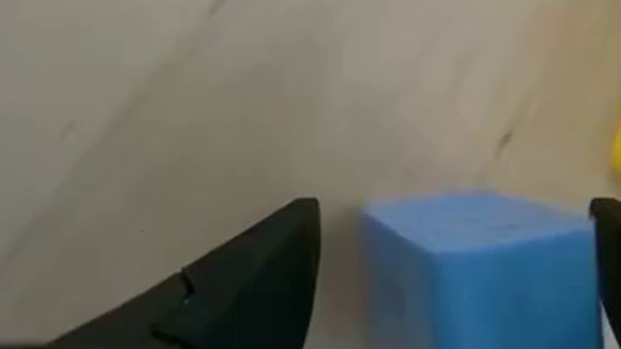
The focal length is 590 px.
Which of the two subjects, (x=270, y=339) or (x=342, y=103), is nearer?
(x=270, y=339)

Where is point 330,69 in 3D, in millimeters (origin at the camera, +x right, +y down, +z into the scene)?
(4, -20, 112)

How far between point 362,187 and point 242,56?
34mm

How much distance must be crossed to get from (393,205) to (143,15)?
5.7 centimetres

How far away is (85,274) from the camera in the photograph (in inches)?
4.31

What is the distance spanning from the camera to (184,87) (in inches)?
4.28

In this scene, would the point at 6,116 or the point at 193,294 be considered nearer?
the point at 193,294

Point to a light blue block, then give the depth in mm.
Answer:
(483, 317), 78 mm

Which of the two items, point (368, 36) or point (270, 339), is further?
point (368, 36)

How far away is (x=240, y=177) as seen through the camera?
0.112 meters

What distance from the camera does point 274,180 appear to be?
113mm

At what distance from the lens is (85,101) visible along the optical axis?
107 millimetres

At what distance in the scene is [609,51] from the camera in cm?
12.1

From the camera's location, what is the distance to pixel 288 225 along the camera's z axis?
0.093 metres

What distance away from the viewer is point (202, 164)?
4.35 inches

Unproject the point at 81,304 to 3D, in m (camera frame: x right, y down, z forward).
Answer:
(-0.039, 0.022, 0.110)

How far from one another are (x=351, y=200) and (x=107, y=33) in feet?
0.175
